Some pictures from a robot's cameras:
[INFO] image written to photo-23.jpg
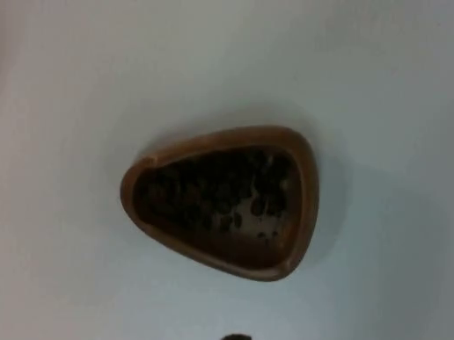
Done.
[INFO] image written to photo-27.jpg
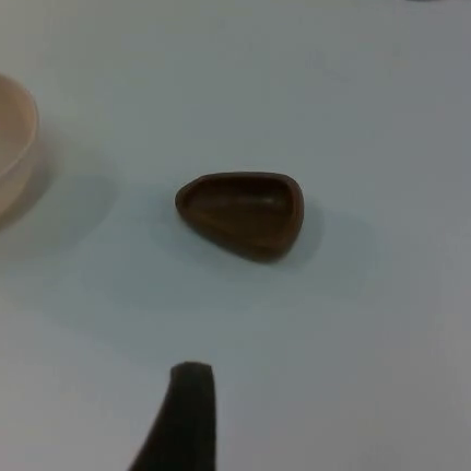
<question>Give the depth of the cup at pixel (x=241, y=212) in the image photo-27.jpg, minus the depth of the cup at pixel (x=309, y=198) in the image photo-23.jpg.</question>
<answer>242 mm.</answer>
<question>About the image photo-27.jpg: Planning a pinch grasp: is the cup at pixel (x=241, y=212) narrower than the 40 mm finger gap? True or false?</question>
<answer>False.</answer>
